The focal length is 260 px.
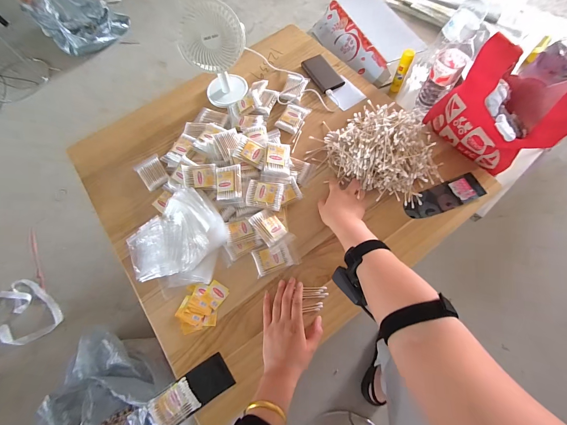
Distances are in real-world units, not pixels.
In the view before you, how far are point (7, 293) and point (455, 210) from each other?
1667mm

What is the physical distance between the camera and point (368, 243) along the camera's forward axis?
1.309ft

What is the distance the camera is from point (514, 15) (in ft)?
2.743

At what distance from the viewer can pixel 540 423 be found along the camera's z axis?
0.626 feet

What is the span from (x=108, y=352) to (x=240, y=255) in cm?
63.0

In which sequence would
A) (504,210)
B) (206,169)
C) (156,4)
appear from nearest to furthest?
(206,169), (504,210), (156,4)

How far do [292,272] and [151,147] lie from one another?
482 millimetres

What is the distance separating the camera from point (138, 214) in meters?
0.602

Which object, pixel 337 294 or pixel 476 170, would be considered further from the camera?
pixel 476 170

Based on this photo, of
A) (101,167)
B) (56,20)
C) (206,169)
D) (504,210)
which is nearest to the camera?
(206,169)

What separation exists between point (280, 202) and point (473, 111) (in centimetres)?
44.3

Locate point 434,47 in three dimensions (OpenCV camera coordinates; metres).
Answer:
(0.419, -0.458, 0.718)

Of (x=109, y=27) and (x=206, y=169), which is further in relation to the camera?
(x=109, y=27)

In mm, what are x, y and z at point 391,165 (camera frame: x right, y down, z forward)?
(220, -94, 525)

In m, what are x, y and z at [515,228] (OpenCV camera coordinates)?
(0.944, 0.067, 1.056)

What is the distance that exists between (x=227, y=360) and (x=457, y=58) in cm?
83.2

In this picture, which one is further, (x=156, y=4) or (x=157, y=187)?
(x=156, y=4)

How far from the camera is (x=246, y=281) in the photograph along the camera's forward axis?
531 millimetres

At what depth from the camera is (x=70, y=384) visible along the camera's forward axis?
0.775m

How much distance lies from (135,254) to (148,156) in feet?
0.801

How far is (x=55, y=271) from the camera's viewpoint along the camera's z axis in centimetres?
112.0

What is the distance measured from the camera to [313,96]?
0.699 meters

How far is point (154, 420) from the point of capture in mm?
453
